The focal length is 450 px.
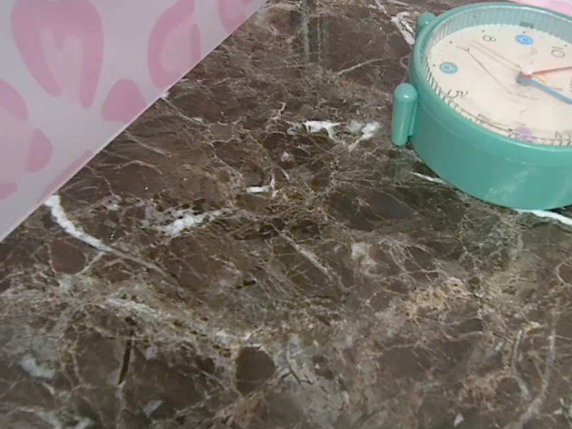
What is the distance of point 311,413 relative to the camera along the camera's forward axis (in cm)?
16.4

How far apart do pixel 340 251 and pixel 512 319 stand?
0.267ft

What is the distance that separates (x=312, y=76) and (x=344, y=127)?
0.048 metres

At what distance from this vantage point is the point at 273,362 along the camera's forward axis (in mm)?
178

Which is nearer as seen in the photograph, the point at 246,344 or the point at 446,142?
the point at 246,344

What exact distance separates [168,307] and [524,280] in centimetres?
15.5

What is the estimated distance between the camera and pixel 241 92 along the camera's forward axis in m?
0.285

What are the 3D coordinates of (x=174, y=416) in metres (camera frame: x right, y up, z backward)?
(-0.038, -0.069, -0.171)

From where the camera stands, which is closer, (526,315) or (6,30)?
(526,315)

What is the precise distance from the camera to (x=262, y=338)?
0.608ft

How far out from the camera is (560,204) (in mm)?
205

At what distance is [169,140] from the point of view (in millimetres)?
262

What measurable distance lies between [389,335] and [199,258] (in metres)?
0.091

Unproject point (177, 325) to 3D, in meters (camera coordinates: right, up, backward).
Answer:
(-0.042, -0.043, -0.193)

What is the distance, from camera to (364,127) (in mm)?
258

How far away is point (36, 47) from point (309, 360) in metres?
0.213

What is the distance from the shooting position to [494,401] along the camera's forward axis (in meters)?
0.157

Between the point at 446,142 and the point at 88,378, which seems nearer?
the point at 88,378

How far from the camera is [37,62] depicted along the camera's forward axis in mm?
274

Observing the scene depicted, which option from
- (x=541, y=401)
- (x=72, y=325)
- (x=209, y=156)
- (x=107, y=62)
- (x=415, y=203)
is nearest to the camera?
(x=541, y=401)

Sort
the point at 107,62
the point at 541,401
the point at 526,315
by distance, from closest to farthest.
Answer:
the point at 541,401
the point at 526,315
the point at 107,62

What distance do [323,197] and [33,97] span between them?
0.549ft

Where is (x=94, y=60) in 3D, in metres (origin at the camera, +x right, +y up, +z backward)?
(-0.109, 0.084, -0.302)
